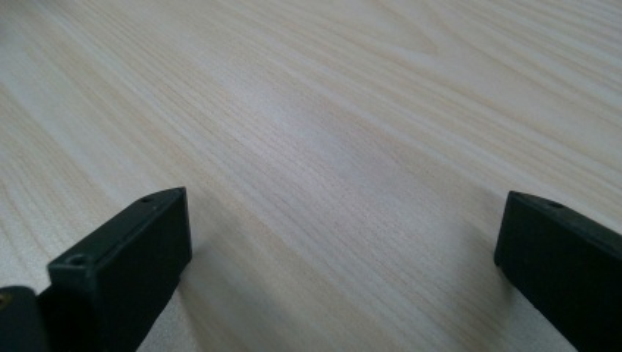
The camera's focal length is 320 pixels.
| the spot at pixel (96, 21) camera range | 14.8 centimetres |
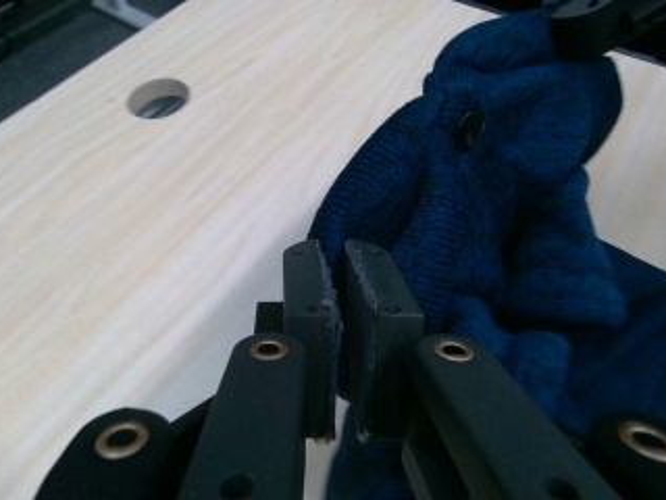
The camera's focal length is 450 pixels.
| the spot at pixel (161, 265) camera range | 26.4 centimetres |
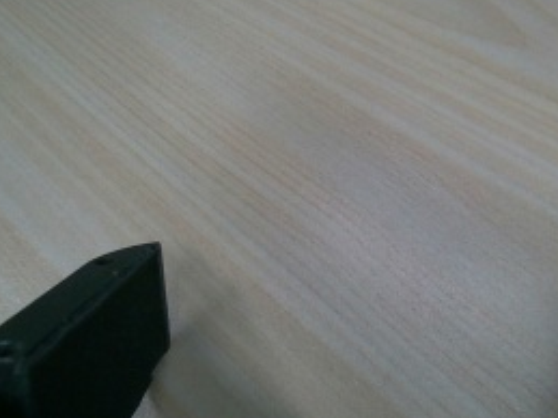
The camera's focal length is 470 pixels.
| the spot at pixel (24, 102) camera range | 14.1 centimetres |
